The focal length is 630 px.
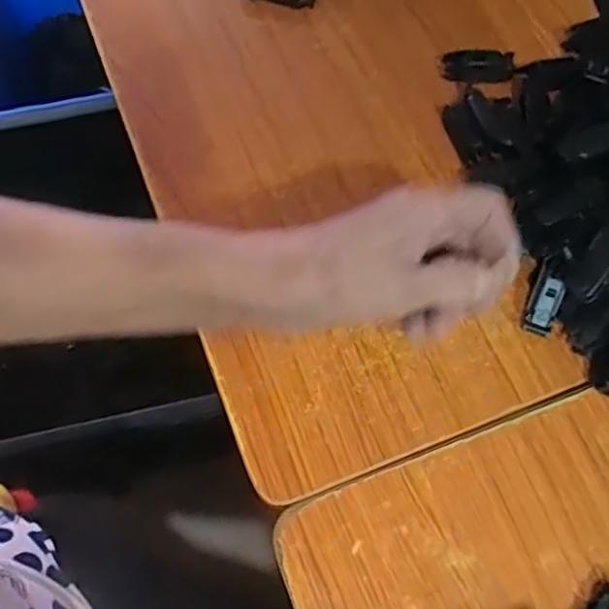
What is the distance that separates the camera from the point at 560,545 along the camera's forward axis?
1.102 feet

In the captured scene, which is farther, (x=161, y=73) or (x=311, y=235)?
(x=161, y=73)

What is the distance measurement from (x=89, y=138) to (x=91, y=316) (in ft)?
1.79

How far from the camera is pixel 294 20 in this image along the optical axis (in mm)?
470

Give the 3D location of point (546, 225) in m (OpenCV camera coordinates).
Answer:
(0.143, -0.047, 0.373)

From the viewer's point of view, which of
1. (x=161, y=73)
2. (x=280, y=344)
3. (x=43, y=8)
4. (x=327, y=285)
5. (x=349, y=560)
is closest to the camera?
(x=327, y=285)

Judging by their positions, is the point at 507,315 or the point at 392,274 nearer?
the point at 392,274

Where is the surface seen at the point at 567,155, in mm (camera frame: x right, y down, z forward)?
(165, -93, 397)

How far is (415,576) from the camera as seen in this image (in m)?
0.33

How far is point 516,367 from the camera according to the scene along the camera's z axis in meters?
0.37

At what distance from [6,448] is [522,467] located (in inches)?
20.30

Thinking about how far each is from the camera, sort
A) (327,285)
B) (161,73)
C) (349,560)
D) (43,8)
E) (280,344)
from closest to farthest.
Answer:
(327,285), (349,560), (280,344), (161,73), (43,8)

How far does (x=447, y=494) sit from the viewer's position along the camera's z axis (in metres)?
0.34

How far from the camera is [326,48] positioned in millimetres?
460

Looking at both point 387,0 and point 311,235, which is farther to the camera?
point 387,0

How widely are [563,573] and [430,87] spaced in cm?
32.0

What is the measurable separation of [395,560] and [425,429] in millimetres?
72

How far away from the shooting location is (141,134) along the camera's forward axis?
44.0 cm

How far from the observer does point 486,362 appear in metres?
0.37

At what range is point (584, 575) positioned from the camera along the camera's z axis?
1.080 feet

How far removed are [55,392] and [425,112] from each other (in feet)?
2.42

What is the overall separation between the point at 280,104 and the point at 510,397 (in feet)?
0.81

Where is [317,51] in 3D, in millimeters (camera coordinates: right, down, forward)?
(9, -183, 459)
